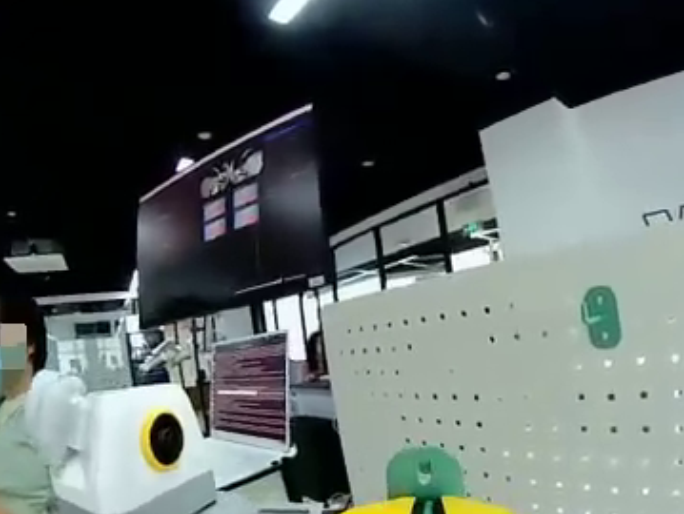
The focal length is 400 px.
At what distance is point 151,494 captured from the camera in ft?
0.43

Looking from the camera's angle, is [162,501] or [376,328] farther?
[376,328]

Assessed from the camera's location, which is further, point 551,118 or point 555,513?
point 551,118

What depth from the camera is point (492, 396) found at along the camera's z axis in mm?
314

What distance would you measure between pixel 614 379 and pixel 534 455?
0.328 ft

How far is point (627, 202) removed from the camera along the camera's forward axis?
218.5cm

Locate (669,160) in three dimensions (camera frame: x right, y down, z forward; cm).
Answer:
(205.4, -72.1, 192.8)

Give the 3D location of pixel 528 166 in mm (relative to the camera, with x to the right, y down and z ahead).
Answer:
(1342, -706, 2704)

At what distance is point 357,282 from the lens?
520.0 centimetres

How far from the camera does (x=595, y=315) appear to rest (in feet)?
0.80

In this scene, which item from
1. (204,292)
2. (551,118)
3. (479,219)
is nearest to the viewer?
(204,292)

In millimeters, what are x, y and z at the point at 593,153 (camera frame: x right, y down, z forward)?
(1731, -805, 2403)

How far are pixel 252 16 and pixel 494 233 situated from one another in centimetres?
277.5

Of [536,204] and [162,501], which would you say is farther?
[536,204]

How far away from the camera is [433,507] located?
0.321ft

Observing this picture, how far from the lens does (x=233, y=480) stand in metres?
0.61

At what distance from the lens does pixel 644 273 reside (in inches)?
8.39

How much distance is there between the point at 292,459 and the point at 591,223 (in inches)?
96.32

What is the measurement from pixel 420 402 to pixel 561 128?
2.81 m

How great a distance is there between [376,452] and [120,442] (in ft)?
1.24

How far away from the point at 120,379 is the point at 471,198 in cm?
497.9

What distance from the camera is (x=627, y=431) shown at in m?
0.21

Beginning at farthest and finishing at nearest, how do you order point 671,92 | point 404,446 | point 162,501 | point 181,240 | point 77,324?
point 77,324 > point 671,92 > point 181,240 > point 404,446 > point 162,501
